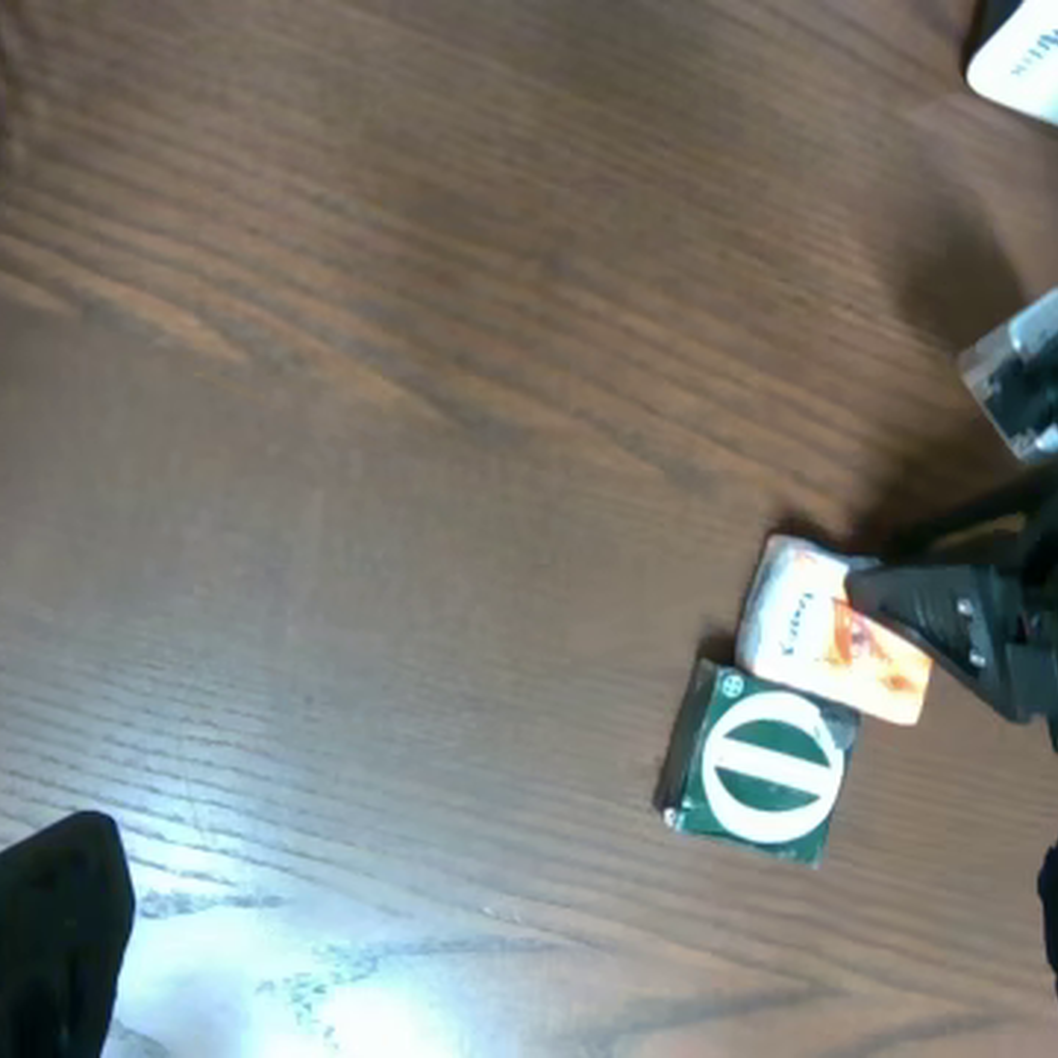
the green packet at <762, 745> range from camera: 35 centimetres
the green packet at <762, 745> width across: 7 centimetres
